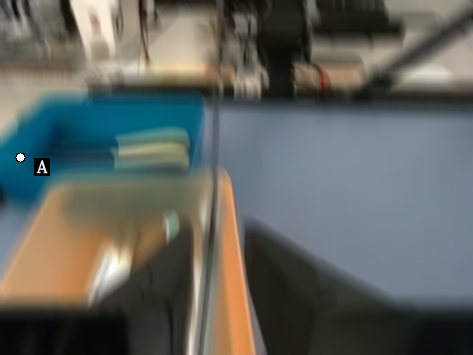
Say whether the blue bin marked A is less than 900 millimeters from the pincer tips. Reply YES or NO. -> YES.
